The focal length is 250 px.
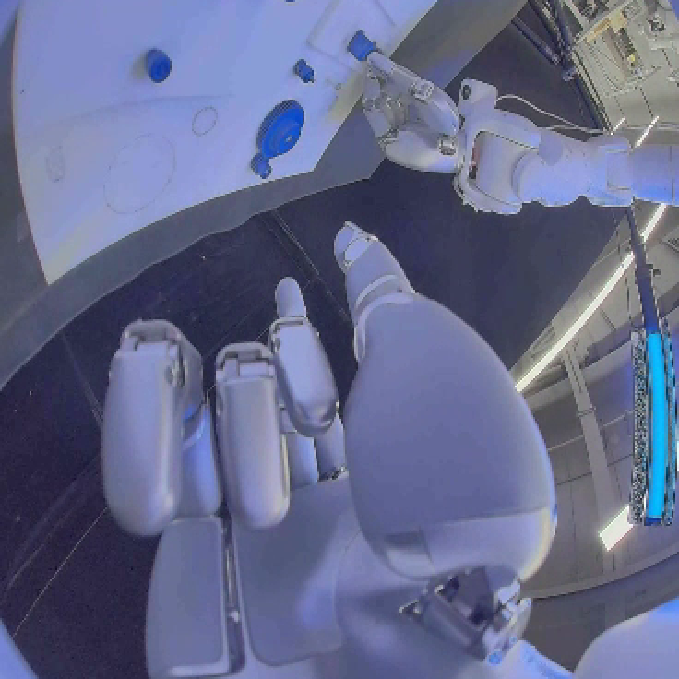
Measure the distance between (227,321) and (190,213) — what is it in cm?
58.3

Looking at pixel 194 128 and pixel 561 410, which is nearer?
pixel 194 128

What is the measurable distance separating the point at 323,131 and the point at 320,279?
30.30 inches

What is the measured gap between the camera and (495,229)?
3.072ft

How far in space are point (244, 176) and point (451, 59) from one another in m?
0.501

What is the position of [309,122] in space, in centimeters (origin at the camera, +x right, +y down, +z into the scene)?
(-4.4, -22.7, 27.9)

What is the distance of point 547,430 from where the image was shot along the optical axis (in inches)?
77.25

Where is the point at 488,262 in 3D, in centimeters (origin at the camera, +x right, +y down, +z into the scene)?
(67.6, -28.0, 98.7)

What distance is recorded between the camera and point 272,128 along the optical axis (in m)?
0.219

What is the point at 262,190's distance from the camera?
33.6cm

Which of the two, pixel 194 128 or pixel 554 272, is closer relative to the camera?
pixel 194 128

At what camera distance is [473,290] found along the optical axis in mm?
1036

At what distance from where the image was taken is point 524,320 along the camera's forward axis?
103.9cm

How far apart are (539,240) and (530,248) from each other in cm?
6.4

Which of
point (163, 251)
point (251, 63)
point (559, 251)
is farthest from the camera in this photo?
point (559, 251)

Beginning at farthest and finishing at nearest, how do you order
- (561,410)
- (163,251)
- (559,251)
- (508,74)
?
(561,410), (559,251), (508,74), (163,251)

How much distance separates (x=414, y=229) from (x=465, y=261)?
266 millimetres

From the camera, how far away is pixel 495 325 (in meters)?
1.067

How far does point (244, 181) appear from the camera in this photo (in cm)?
27.9

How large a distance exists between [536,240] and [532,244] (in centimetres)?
2.7

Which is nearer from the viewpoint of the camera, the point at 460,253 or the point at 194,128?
the point at 194,128

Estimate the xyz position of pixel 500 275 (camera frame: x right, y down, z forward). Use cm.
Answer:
(75.3, -23.7, 99.6)

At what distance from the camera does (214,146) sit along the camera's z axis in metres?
0.192
